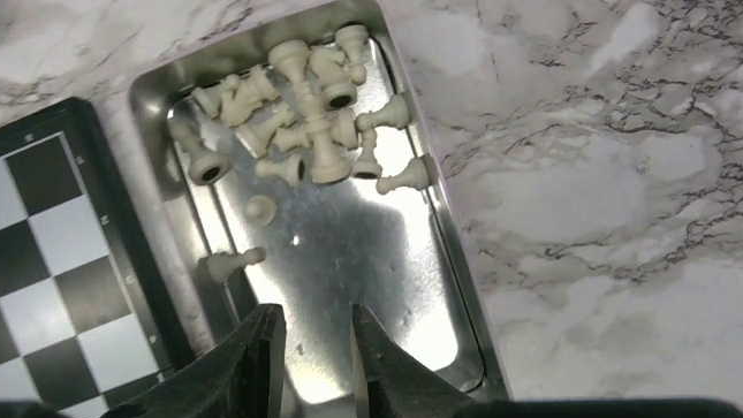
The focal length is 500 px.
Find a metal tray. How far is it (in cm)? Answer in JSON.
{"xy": [362, 248], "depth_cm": 25.4}
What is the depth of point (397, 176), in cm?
24.0
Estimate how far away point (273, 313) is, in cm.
13.9
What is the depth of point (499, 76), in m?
0.246
